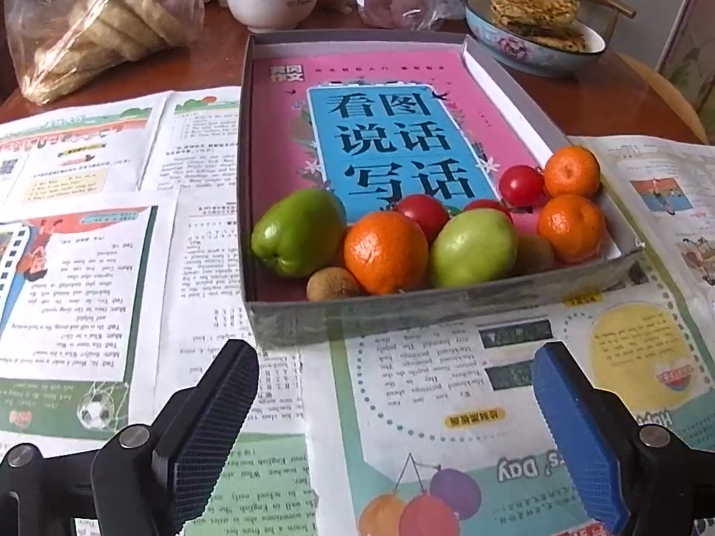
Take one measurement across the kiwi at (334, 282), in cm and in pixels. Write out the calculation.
Real size: about 2.3 cm
Opposite edges: (306, 287), (355, 279)
Size in pixels = sqrt((355 - 306)^2 + (287 - 279)^2) = 50 px
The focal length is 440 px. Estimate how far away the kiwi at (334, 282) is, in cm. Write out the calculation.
Distance = focal length * real size / size in pixels = 440 * 2.3 / 50 = 20.2 cm
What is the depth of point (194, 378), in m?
0.188
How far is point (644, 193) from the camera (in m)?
0.350
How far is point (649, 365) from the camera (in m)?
0.225
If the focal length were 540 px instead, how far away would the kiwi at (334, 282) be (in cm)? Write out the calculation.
Distance = focal length * real size / size in pixels = 540 * 2.3 / 50 = 24.8 cm
